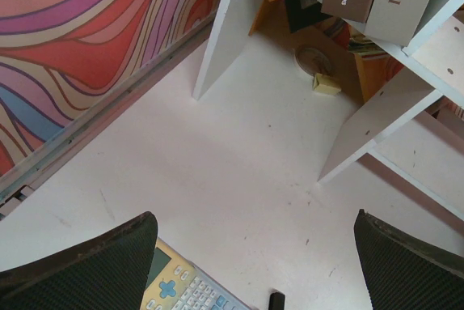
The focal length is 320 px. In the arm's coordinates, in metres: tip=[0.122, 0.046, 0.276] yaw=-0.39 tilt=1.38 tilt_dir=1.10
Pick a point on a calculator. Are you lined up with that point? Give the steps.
Calculator: at (186, 305)
Where the gripper would land if it went straight down: (173, 293)
Error right in the picture ≈ 0.016 m
Error up in the picture ≈ -0.012 m
Picture right, in the arm's axes = (cos(yaw), sin(yaw)) = (cos(-0.39), sin(-0.39)) = (0.925, -0.380)
Picture up, in the arm's axes = (-sin(yaw), cos(yaw)) = (0.380, 0.925)
Move = error right × picture right + error up × picture up = 0.016 × (0.925, -0.380) + (-0.012) × (0.380, 0.925) = (0.010, -0.017) m
Target = tip + move = (0.122, 0.046) + (0.010, -0.017) = (0.132, 0.029) m
Length of the move = √(0.010² + (-0.017)²) = 0.01972 m
Lined up (within 0.02 m)? 0.01972 < 0.02, so yes
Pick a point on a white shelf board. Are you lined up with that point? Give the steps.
White shelf board: at (424, 152)
Where the gripper would land if it went straight down: (173, 293)
Error right in the picture ≈ 0.321 m
Error up in the picture ≈ 0.198 m
Picture right, in the arm's axes = (cos(yaw), sin(yaw)) = (cos(-0.39), sin(-0.39)) = (0.925, -0.380)
Picture up, in the arm's axes = (-sin(yaw), cos(yaw)) = (0.380, 0.925)
Move = error right × picture right + error up × picture up = 0.321 × (0.925, -0.380) + 0.198 × (0.380, 0.925) = (0.372, 0.061) m
Target = tip + move = (0.122, 0.046) + (0.372, 0.061) = (0.494, 0.107) m
Length of the move = √(0.372² + 0.061²) = 0.377 m
Lined up (within 0.02 m)? 0.377 ≥ 0.02, so no
